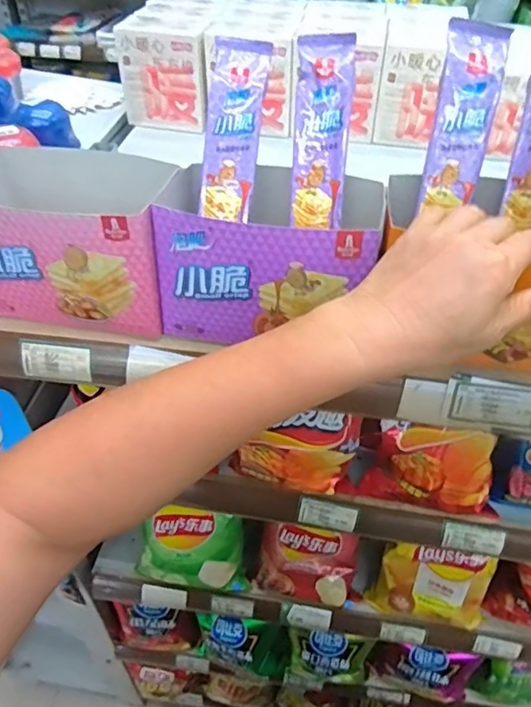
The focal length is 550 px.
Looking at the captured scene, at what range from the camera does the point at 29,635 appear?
1245 mm

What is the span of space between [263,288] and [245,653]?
2.289ft

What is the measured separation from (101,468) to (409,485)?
0.344 meters

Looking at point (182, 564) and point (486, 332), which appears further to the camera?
point (182, 564)

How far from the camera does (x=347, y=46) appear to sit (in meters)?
0.406

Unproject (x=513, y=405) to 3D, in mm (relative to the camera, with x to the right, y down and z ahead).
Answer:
(186, 39, 413)

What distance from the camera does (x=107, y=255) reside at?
0.400 metres

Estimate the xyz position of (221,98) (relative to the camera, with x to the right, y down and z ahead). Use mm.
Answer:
(-33, -193, 418)

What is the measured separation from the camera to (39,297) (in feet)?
1.453

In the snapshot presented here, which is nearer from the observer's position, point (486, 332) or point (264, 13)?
point (486, 332)

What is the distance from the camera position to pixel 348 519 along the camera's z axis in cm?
57.1

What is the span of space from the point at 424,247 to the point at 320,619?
635 mm

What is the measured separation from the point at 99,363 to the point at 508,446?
38.6 cm

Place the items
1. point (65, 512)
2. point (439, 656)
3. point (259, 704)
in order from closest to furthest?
point (65, 512) → point (439, 656) → point (259, 704)

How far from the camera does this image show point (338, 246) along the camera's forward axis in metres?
0.370

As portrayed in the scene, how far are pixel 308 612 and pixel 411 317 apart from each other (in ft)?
2.015

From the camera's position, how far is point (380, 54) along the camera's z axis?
0.666 m

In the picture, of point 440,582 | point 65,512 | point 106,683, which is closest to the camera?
point 65,512

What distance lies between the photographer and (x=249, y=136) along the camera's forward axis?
42.3cm

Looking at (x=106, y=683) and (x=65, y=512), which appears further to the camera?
(x=106, y=683)

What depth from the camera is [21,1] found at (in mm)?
2078

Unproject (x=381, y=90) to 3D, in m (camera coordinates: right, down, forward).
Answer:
(0.145, -0.330, 0.693)

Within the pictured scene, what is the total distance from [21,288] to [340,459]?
1.012 feet
